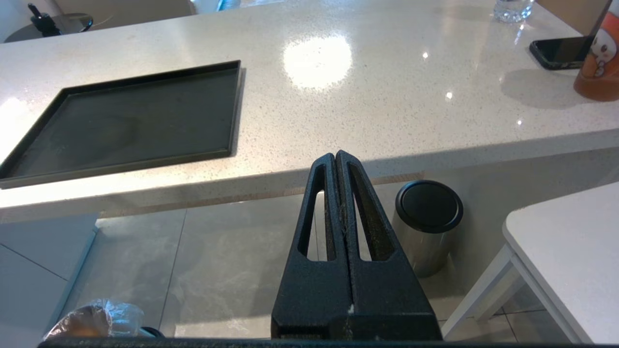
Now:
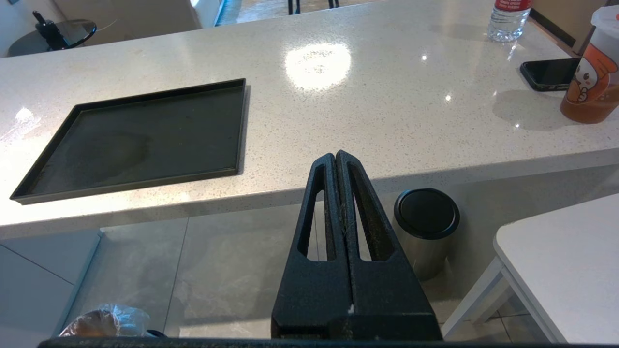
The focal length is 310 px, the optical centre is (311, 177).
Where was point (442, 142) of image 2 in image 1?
[448, 122]
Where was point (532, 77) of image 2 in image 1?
[543, 55]
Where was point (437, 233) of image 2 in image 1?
[440, 226]
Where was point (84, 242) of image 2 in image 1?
[79, 237]
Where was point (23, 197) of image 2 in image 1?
[3, 180]
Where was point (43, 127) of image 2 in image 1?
[28, 111]
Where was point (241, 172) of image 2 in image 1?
[233, 154]
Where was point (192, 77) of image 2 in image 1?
[185, 61]
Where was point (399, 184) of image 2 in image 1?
[402, 166]
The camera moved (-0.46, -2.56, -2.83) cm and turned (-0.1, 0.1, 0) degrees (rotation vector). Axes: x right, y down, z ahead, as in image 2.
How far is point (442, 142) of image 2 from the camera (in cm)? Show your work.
In image 1: (448, 122)
Lens distortion: small
Without the rotation = (448, 122) rotated by (0.1, -0.1, 0) degrees = (447, 121)
Parallax in y = 121 - 142 = -21 px
Pixels from centre = 121 - 177 = -56 px
Depth = (focal length · move down - pixels from centre · move ahead) / parallax = (310 · (-2.56) - (-56) · (-2.83)) / (-21) = (-793.6 - 158.48) / (-21) = -952.08 / (-21) = 45.3 cm
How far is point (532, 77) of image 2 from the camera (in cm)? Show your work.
In image 1: (543, 55)
Lens distortion: small
Without the rotation = (543, 55) rotated by (0.1, -0.1, 0) degrees = (542, 55)
Parallax in y = 55 - 77 = -22 px
Pixels from centre = 55 - 177 = -122 px
Depth = (focal length · move down - pixels from centre · move ahead) / parallax = (310 · (-2.56) - (-122) · (-2.83)) / (-22) = (-793.6 - 345.26) / (-22) = -1138.86 / (-22) = 51.8 cm
